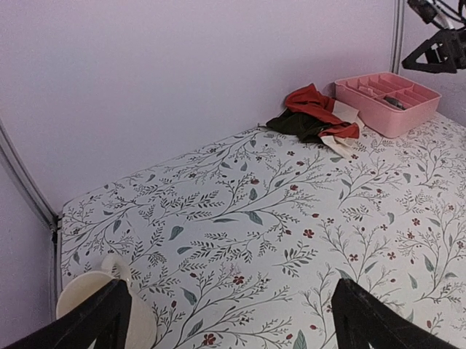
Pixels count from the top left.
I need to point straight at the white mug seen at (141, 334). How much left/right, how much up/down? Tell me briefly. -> Jog 10.1 cm left and 17.6 cm down.
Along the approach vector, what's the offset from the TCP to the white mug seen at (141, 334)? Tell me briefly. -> 6.1 cm forward.
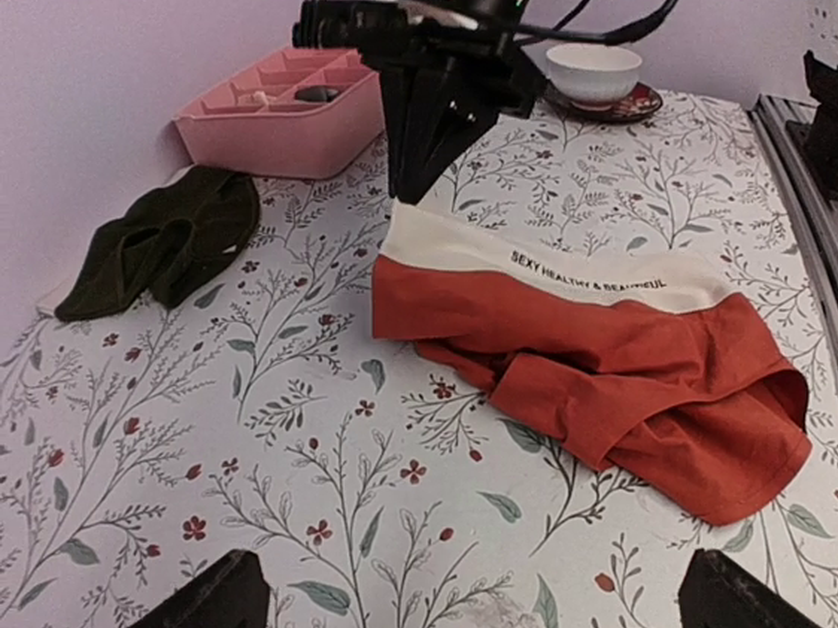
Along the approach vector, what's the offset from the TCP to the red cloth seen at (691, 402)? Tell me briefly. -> 15.8 cm forward.
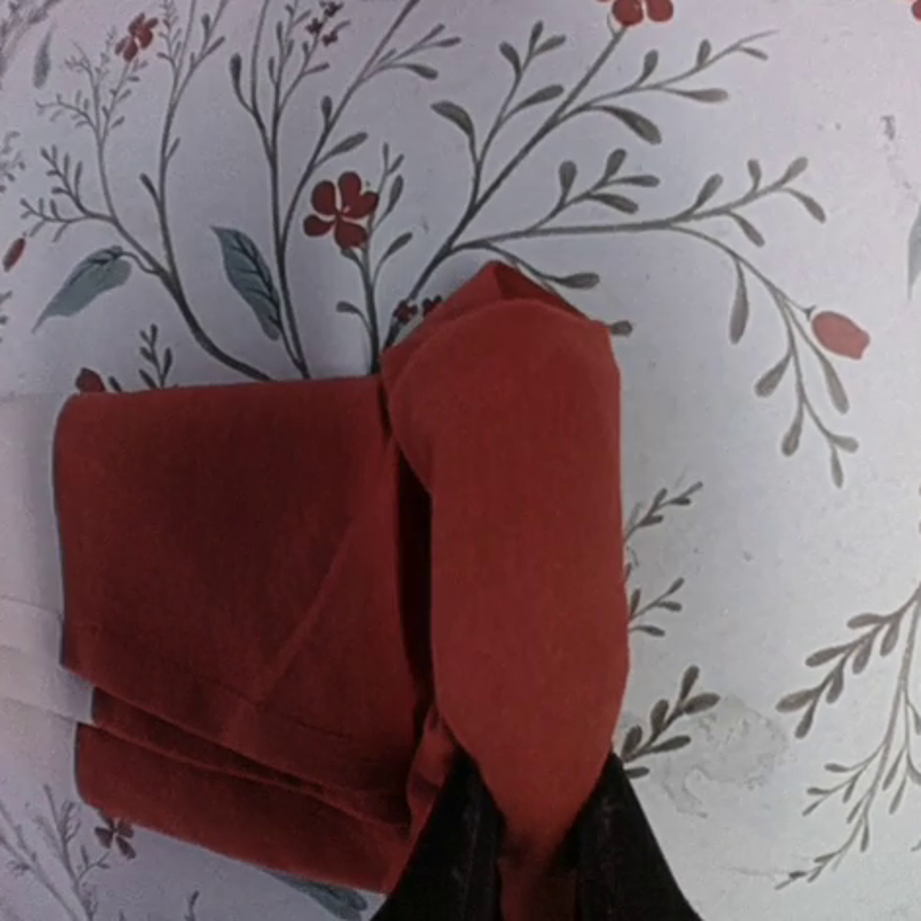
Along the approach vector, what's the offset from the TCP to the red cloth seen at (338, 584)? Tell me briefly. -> 1.9 cm forward.
